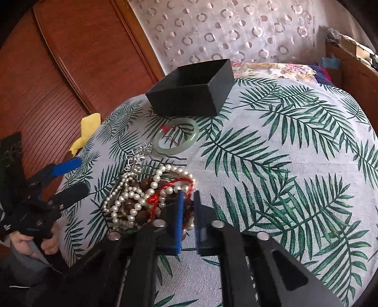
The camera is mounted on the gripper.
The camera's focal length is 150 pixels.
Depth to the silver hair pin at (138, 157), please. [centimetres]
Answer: 21.9 cm
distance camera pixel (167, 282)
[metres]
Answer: 0.097 m
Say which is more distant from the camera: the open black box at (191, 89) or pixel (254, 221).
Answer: The open black box at (191, 89)
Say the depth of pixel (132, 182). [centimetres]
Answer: 17.6 cm
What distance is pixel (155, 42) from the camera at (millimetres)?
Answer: 1652 mm
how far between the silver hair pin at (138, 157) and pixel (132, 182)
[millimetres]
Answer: 54 mm
